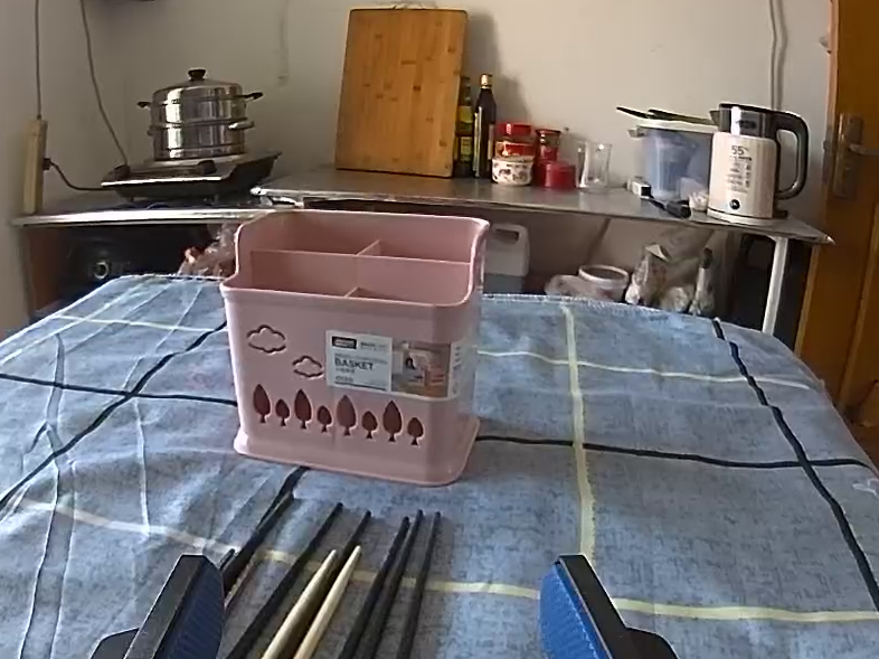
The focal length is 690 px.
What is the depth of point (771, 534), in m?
0.33
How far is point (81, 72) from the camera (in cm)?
156.8
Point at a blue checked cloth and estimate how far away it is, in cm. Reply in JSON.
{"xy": [676, 448], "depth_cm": 42.5}
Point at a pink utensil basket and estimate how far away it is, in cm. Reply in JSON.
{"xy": [353, 317], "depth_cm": 37.0}
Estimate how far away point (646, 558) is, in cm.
31.9
